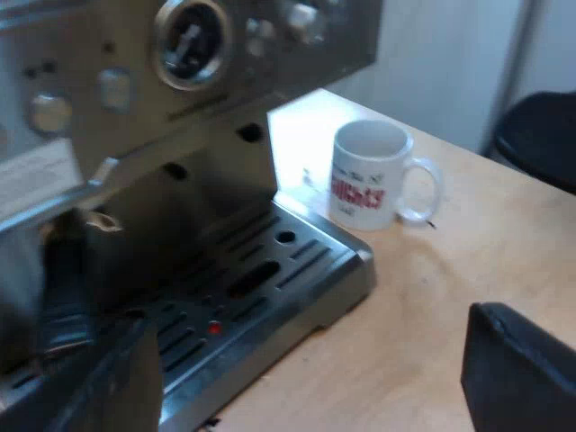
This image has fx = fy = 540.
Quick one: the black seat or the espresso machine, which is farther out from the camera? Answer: The black seat.
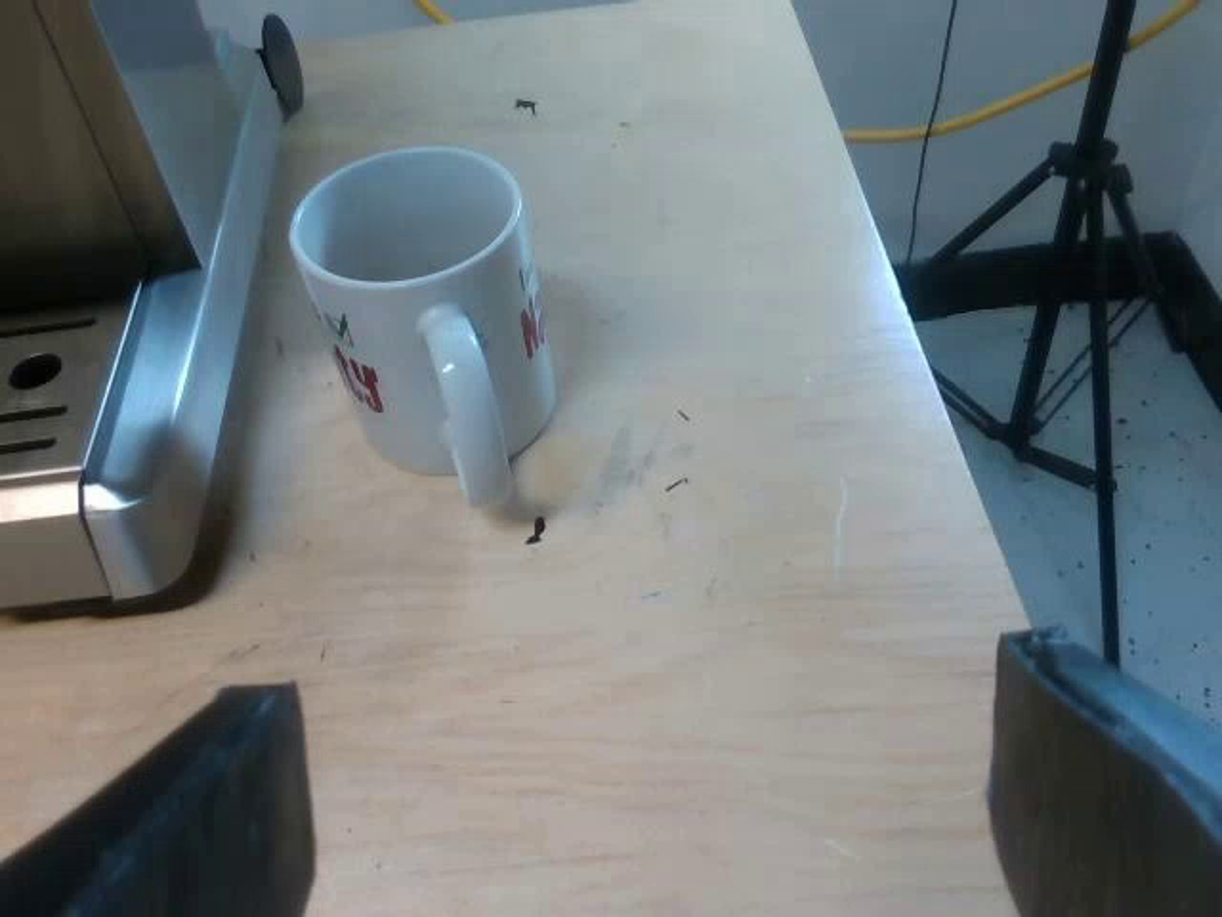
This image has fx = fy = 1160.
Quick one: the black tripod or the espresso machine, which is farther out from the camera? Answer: The black tripod.
